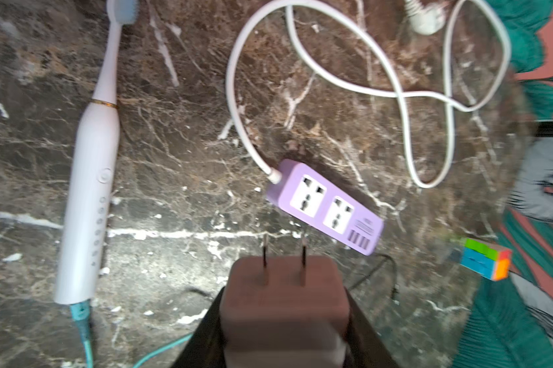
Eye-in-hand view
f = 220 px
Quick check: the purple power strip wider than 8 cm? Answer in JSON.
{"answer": false}

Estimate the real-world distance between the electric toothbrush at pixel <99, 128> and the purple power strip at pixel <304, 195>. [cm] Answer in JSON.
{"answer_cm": 17.4}

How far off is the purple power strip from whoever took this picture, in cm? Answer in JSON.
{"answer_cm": 22.9}

